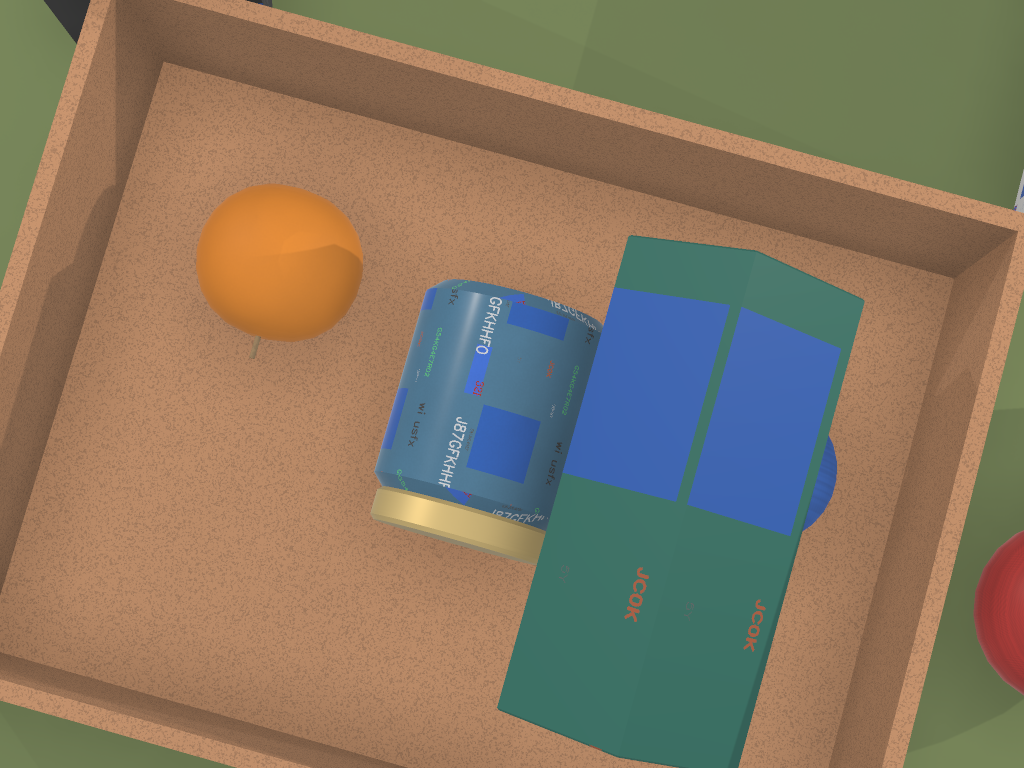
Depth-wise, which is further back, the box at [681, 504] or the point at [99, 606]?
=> The point at [99, 606].
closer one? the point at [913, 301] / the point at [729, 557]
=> The point at [729, 557].
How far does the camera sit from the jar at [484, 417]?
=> 83.7 cm.
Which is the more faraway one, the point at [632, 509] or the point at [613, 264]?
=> The point at [613, 264].
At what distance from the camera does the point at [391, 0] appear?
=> 94.9 cm.
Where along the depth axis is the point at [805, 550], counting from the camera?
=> 91.7 cm.
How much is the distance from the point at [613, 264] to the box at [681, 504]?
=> 18.9 cm.
